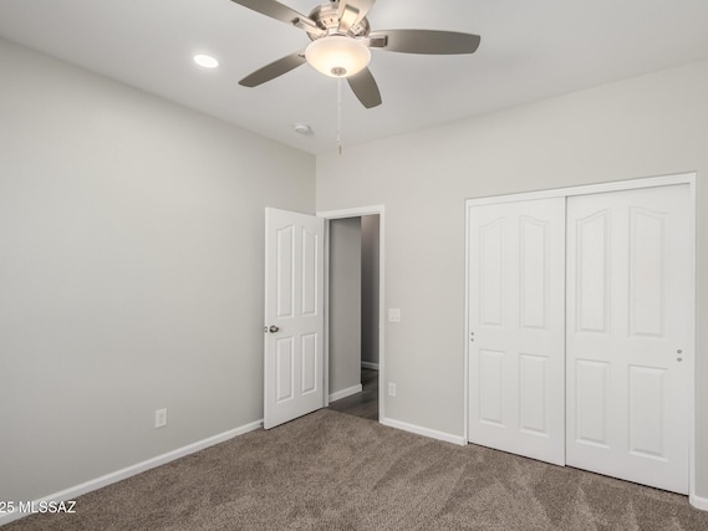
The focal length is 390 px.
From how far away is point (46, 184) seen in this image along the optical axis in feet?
7.94

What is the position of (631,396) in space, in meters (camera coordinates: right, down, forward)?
(1.87, 0.88, 2.58)

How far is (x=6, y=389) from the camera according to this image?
226 centimetres

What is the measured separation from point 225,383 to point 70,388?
45.2 inches

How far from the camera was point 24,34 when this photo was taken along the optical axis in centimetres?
223

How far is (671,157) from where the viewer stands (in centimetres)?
241

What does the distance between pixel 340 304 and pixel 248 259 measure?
1331mm

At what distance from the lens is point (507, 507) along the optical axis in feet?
7.59

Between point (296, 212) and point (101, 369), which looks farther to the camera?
point (296, 212)

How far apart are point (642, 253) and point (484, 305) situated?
1.13m

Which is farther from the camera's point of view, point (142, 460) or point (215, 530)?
point (142, 460)

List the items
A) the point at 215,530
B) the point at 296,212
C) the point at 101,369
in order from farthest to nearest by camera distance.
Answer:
the point at 296,212
the point at 101,369
the point at 215,530

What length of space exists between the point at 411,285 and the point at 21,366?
2.73 m

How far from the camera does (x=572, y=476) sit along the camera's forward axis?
265 cm

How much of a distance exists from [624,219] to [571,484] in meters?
1.81

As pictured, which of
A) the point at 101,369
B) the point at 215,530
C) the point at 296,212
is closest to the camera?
the point at 215,530

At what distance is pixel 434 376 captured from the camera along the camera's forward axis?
3.38m

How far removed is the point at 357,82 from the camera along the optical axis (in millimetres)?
1982

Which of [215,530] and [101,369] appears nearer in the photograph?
[215,530]

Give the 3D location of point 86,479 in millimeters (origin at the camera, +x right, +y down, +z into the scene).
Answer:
(-1696, 1360, 2555)

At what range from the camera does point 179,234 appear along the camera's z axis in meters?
3.08

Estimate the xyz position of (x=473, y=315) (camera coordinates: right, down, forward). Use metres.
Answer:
(0.99, 0.41, 3.21)

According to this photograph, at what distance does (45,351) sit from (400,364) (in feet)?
8.47
